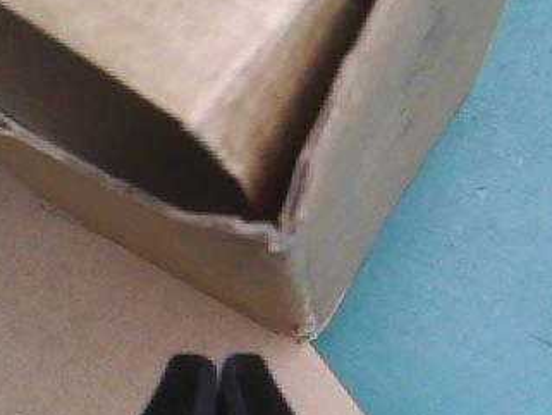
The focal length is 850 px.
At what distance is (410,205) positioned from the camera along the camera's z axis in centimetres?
27.2

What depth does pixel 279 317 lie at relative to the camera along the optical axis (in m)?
0.22

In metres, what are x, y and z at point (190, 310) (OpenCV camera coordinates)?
(-0.027, 0.033, 0.267)

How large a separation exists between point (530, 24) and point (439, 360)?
112mm

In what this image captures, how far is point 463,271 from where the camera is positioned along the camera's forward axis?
0.877 feet

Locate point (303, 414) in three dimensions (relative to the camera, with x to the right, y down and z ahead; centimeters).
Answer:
(0.8, 6.2, 26.0)

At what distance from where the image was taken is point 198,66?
9.3 cm

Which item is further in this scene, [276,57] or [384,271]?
[384,271]

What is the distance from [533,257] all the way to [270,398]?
0.18 metres

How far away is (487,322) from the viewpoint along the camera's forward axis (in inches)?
10.38

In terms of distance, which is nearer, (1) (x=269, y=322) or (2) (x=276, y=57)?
(2) (x=276, y=57)

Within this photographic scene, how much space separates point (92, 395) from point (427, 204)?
121mm

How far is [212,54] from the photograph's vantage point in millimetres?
93

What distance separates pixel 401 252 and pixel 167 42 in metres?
0.18

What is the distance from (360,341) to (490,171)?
68 millimetres

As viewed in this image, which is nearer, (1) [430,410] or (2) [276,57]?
(2) [276,57]

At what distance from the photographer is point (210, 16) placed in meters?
0.10

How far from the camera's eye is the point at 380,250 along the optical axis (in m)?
0.27

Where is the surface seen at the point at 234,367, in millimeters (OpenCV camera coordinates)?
(-6, 21, 114)

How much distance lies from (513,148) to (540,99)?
0.02 m

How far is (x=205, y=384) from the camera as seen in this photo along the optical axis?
0.350ft
